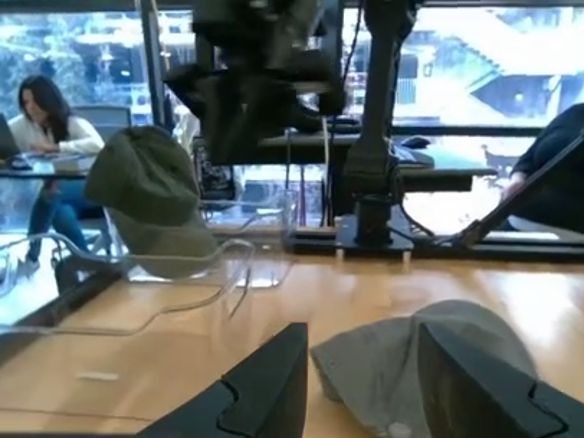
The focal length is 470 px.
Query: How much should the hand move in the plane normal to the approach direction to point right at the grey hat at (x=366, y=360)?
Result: right by 2.3 centimeters / down by 14.5 centimeters
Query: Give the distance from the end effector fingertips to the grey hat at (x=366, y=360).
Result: approximately 27.1 centimeters
